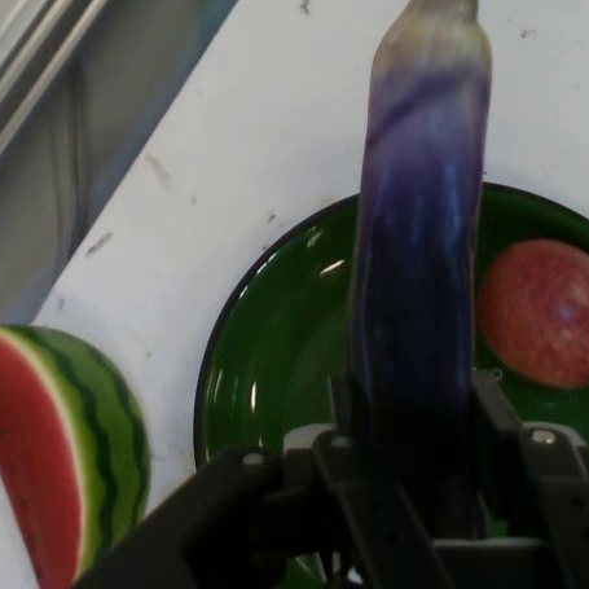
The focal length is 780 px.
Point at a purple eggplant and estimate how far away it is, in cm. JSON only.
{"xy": [418, 240], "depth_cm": 15.5}
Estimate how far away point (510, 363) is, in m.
0.347
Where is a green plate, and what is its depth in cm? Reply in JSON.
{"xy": [269, 357], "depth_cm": 39.9}
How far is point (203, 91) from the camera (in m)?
0.460
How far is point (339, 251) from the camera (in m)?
0.399
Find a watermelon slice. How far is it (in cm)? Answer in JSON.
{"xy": [56, 439], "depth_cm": 35.9}
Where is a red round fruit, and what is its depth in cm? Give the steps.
Location: (554, 311)
Edge pixels: (523, 376), (585, 251)
Span in the image = sqrt((585 - 523)^2 + (376 - 251)^2) = 140 px
Physical span: about 6.2 cm
Depth = focal length * physical span / span in the image = 780 * 6.2 / 140 = 34.5 cm
